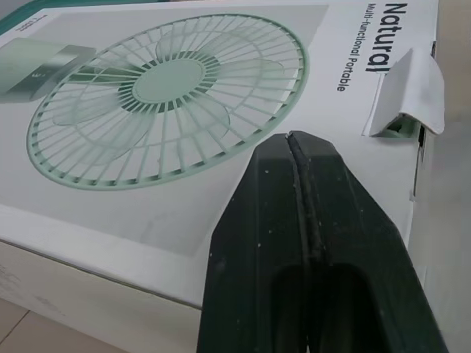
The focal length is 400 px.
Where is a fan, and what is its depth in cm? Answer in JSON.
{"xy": [172, 101], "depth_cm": 14.9}
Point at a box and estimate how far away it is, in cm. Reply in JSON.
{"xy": [107, 124], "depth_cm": 14.6}
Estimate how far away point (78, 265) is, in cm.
10.1
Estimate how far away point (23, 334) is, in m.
0.172
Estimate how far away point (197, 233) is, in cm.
10.1
